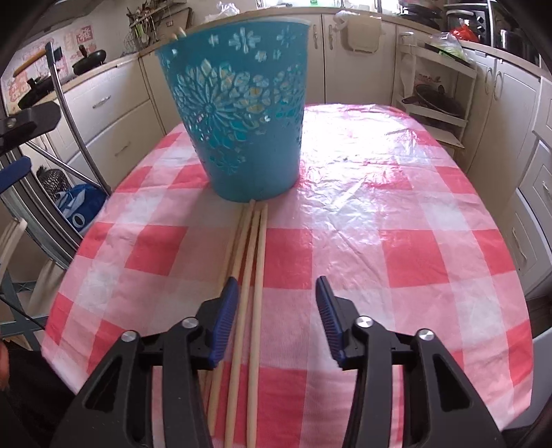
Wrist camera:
1. Next, the distance between point 145,240 and point 253,349. Give it in centimeters. No need to be exact. Answer in a sentence.
They're about 15 centimeters apart.
2. Range to point 408,315, in centimeters? No need to be exact. Tell me briefly.
Depth: 12 centimeters.
3. Find the distance between point 305,404 and point 408,315. Give it in centimeters. No need to be exact. Tell me briefly.
Roughly 9 centimeters in a straight line.
